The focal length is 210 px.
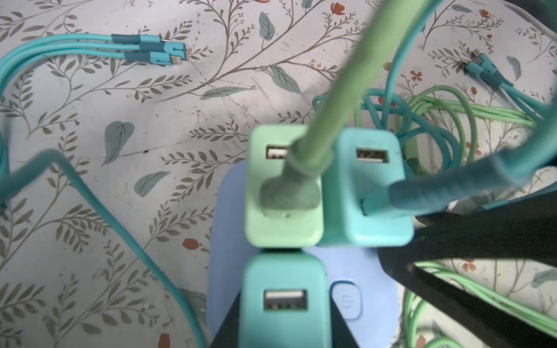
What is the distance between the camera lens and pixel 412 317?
0.127 metres

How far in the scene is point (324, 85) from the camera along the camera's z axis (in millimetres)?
177

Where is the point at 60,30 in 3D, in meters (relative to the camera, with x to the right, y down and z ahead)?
(-0.172, -0.106, 0.168)

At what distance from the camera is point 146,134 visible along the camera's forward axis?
151 millimetres

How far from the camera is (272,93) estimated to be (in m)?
0.170

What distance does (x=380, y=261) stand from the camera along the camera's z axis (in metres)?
0.105

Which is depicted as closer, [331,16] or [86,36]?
[86,36]

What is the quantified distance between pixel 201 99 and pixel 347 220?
0.467ft

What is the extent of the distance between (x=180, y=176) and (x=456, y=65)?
262mm

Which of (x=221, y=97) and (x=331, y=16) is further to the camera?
(x=331, y=16)

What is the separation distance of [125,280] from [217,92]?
0.132 meters

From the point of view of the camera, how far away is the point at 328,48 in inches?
7.42

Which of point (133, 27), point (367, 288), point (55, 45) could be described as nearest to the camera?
point (367, 288)

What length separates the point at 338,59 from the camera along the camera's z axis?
18.6 cm

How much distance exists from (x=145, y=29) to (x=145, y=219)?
0.487 ft

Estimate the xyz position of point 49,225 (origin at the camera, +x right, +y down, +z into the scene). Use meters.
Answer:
(-0.139, 0.029, 0.129)

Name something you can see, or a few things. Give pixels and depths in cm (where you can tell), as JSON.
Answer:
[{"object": "teal plug", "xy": [284, 279], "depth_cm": 6.0}, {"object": "blue socket", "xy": [364, 265], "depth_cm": 10.6}, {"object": "power button", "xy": [346, 299], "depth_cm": 10.1}, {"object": "pale green plug", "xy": [274, 226]}]

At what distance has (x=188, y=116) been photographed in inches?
6.21
